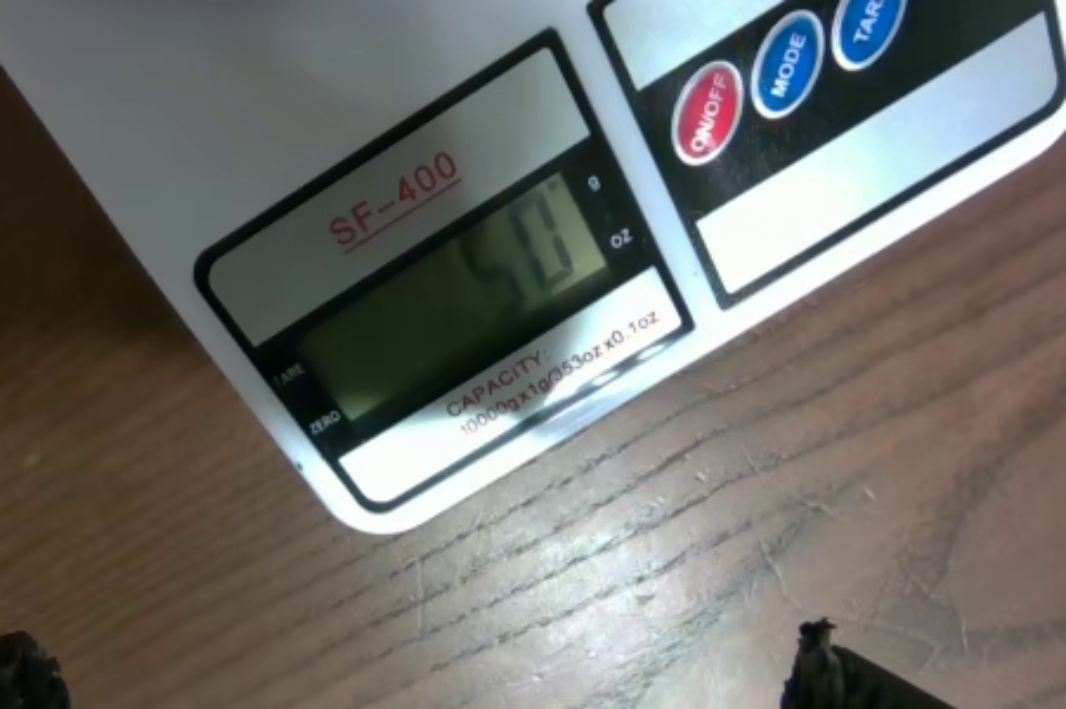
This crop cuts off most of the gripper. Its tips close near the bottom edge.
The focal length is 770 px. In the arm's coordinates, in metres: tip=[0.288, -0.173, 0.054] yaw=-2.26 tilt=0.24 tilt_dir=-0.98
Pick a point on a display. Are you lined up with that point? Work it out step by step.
Display: at (499, 277)
Where the gripper would land: (403, 538)
Gap right in the picture ≈ 0.016 m
Gap up in the picture ≈ 0.048 m
Picture right, in the arm's axes = (cos(yaw), sin(yaw)) = (cos(-2.26), sin(-2.26)) = (-0.636, -0.772)
Picture up, in the arm's axes = (-sin(yaw), cos(yaw)) = (0.772, -0.636)
Move = gap right × picture right + gap up × picture up = 0.016 × (-0.636, -0.772) + 0.048 × (0.772, -0.636) = (0.027, -0.043) m
New position = tip + move = (0.288, -0.173) + (0.027, -0.043) = (0.315, -0.216) m
Length of the move = √(0.027² + (-0.043)²) = 0.051 m
Lined up (within 0.02 m)? 0.051 ≥ 0.02, so no
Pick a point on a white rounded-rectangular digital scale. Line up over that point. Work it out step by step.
White rounded-rectangular digital scale: at (466, 197)
Where the gripper would land: (403, 538)
Gap right in the picture ≈ 0.009 m
Gap up in the picture ≈ 0.061 m
Picture right, in the arm's axes = (cos(yaw), sin(yaw)) = (cos(-2.26), sin(-2.26)) = (-0.636, -0.772)
Picture up, in the arm's axes = (-sin(yaw), cos(yaw)) = (0.772, -0.636)
Move = gap right × picture right + gap up × picture up = 0.009 × (-0.636, -0.772) + 0.061 × (0.772, -0.636) = (0.041, -0.046) m
New position = tip + move = (0.288, -0.173) + (0.041, -0.046) = (0.329, -0.219) m
Length of the move = √(0.041² + (-0.046)²) = 0.062 m
Lined up already (within 0.02 m)? 0.062 ≥ 0.02, so no
